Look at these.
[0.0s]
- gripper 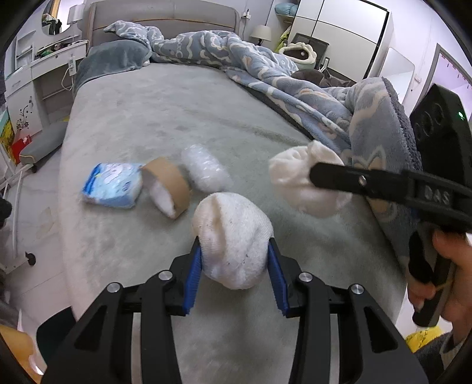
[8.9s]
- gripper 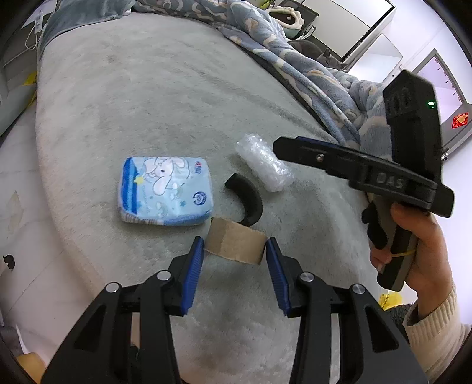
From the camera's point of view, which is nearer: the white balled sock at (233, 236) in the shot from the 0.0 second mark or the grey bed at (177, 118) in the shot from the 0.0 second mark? In the comparison between the white balled sock at (233, 236) in the shot from the 0.0 second mark and the grey bed at (177, 118) in the shot from the 0.0 second mark, the closer to the camera is the white balled sock.
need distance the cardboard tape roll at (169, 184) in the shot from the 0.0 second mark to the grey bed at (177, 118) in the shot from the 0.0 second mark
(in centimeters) Taking depth into account, the cardboard tape roll at (169, 184) in the shot from the 0.0 second mark and the grey bed at (177, 118) in the shot from the 0.0 second mark are 21.3 cm apart.
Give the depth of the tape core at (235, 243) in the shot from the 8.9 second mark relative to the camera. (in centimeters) Looking through the camera, the tape core at (235, 243) in the shot from the 8.9 second mark is about 10.1 cm away.
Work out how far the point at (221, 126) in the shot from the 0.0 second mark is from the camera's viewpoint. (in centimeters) From where the picture was taken, the point at (221, 126) in the shot from the 0.0 second mark is about 30.5 cm away.
